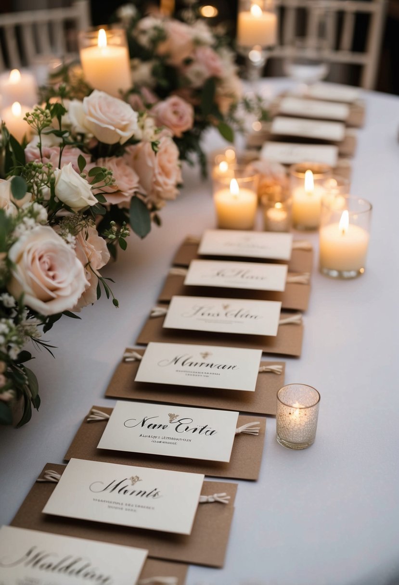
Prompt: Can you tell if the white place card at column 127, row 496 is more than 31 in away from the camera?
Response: nope

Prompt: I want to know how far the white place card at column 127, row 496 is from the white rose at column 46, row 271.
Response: 6.6 in

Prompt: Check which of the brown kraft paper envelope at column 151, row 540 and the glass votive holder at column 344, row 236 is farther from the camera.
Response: the glass votive holder

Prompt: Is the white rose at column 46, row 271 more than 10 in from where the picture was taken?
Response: yep

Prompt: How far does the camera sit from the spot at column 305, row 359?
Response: 29.9 in

